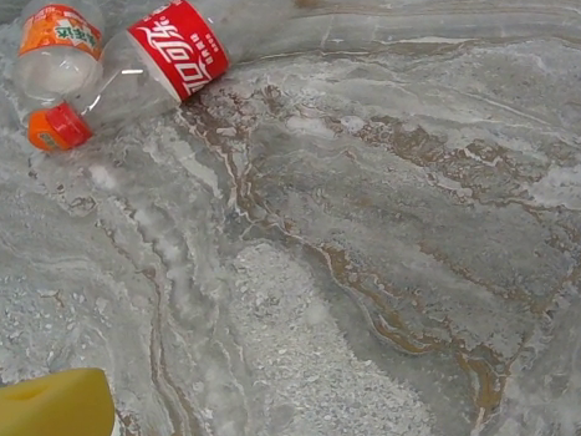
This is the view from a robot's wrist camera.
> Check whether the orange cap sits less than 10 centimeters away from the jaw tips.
no
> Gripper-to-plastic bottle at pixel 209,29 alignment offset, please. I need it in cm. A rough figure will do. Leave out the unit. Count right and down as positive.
(-10, -4)
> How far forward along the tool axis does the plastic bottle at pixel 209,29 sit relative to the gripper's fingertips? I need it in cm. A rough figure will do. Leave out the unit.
29
